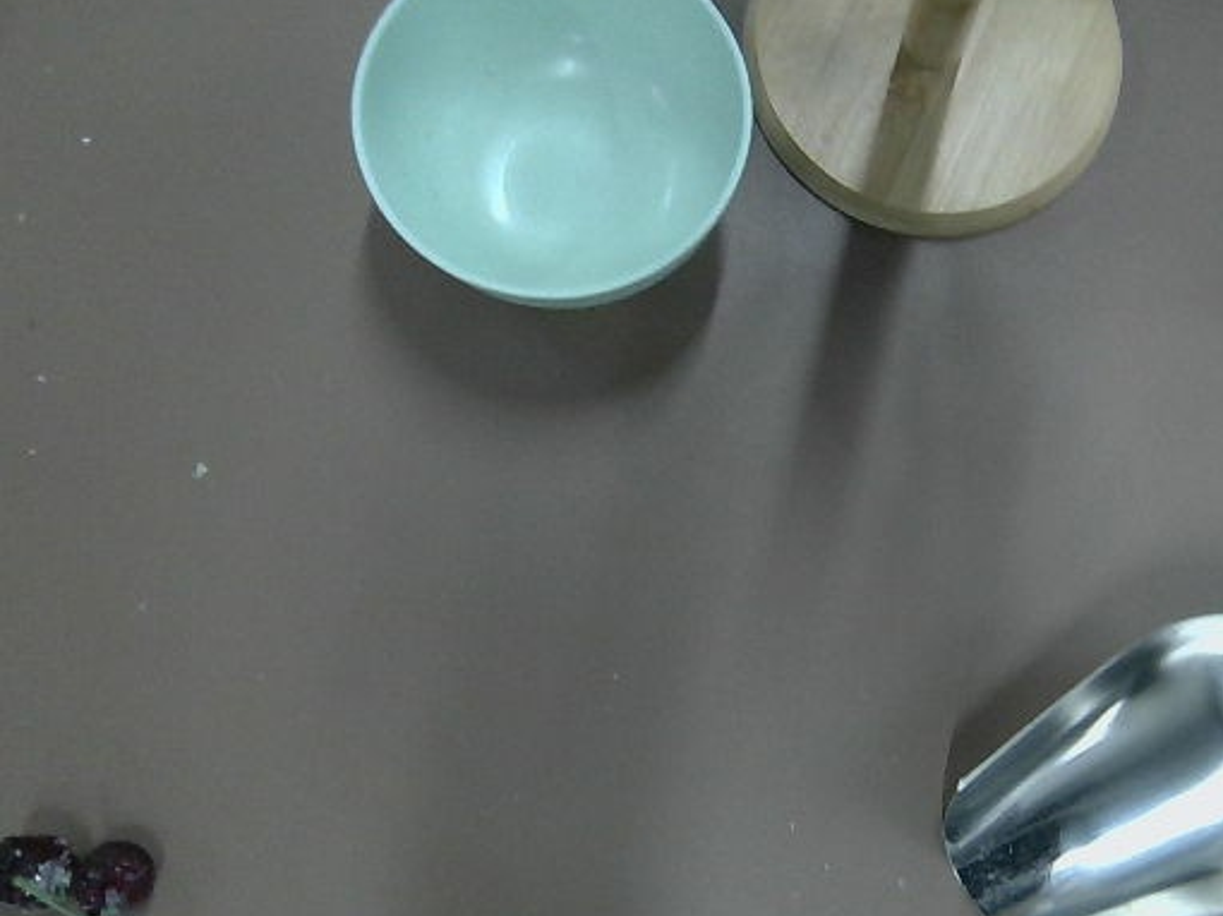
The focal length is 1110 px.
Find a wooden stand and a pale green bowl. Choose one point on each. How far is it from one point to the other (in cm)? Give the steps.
Wooden stand: pixel (936, 80), depth: about 42.9 cm
Pale green bowl: pixel (552, 97), depth: about 41.7 cm
Gap across the image: about 14.7 cm
Depth gap = 42.9 - 41.7 = 1.2 cm
Total distance = sqrt(gap across the image^2 + depth gap^2) = sqrt(14.7^2 + 1.2^2) = 14.7 cm
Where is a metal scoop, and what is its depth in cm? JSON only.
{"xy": [1207, 780], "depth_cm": 38.5}
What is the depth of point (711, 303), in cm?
42.5
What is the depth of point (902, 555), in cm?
41.4
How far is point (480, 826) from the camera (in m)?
0.391
